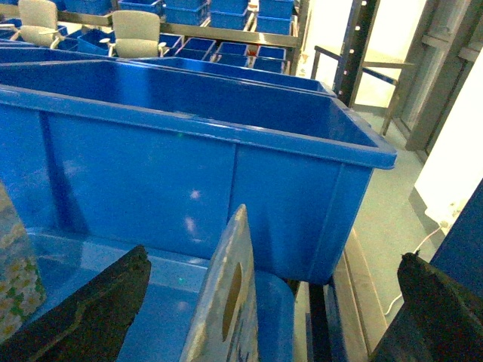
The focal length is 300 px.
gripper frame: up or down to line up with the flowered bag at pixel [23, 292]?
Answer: down
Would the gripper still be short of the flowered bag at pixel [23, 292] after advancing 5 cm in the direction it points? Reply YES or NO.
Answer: YES
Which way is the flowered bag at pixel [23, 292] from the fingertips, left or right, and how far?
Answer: left 214 mm
